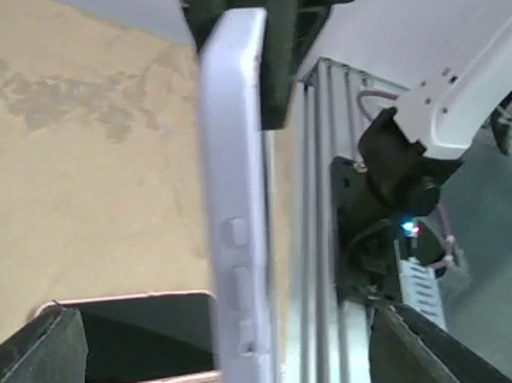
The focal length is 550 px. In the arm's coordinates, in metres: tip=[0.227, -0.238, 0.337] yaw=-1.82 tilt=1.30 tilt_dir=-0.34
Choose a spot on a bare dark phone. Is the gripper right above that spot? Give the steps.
Bare dark phone: pixel (150, 339)
Going straight down, the gripper lands: below the image
Offset right in the image ≈ 0.035 m
Offset up in the image ≈ 0.172 m
Image right, in the arm's axes = (cos(yaw), sin(yaw)) = (cos(-1.82), sin(-1.82)) = (-0.247, -0.969)
Image up, in the arm's axes = (-sin(yaw), cos(yaw)) = (0.969, -0.247)
Move = offset right × image right + offset up × image up = 0.035 × (-0.247, -0.969) + 0.172 × (0.969, -0.247) = (0.158, -0.076) m
Target = tip + move = (0.227, -0.238) + (0.158, -0.076) = (0.385, -0.314) m
Length of the move = √(0.158² + (-0.076)²) = 0.175 m
Lined up (within 0.02 m)? 0.175 ≥ 0.02, so no
